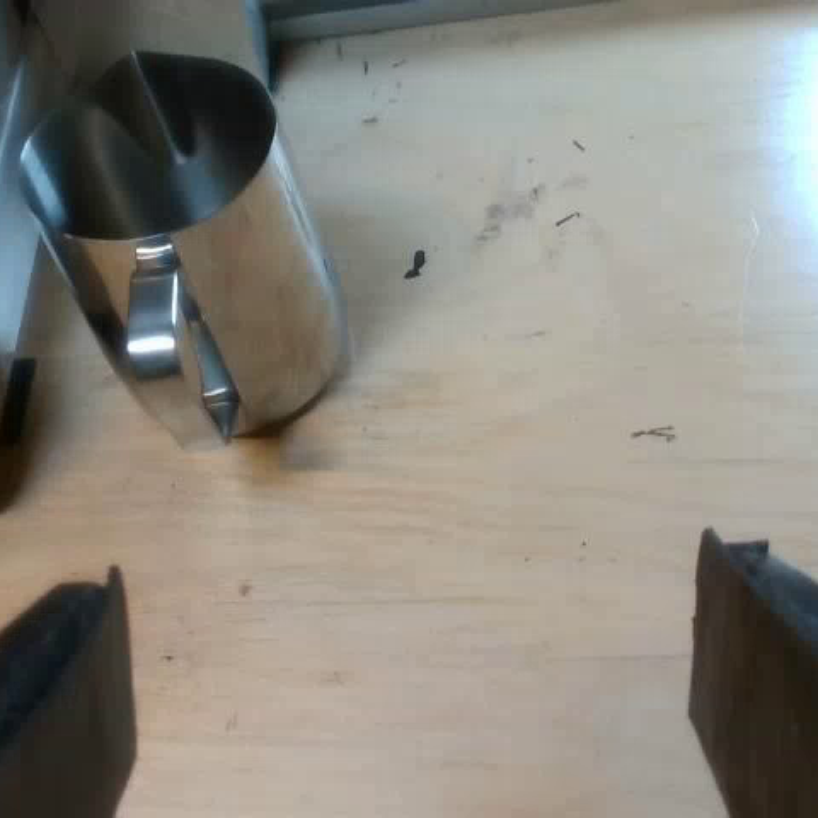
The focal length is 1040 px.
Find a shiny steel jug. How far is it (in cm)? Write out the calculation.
Pixel: (164, 200)
Endpoints: (118, 64), (251, 429)
Size in pixels = √((251 − 118)² + (429 − 64)²) = 388 px
Real size ≈ 11.3 cm
Distance = focal length × real size / size in pixels = 1040 × 11.3 / 388 = 30.3 cm
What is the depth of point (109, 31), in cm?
39.5
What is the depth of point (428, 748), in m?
0.269
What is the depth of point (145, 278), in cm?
26.1
